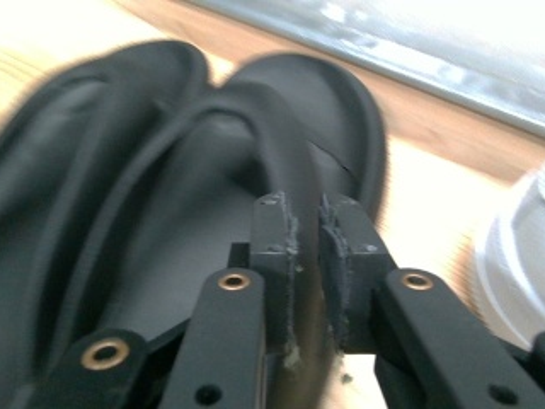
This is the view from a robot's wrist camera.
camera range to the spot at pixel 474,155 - 20 centimetres
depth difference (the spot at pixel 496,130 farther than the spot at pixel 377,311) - 13 centimetres
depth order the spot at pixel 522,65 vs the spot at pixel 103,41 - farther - the spot at pixel 103,41
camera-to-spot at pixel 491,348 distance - 5 centimetres
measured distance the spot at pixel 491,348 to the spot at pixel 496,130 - 19 centimetres
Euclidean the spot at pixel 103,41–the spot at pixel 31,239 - 20 centimetres
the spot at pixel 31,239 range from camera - 18 centimetres
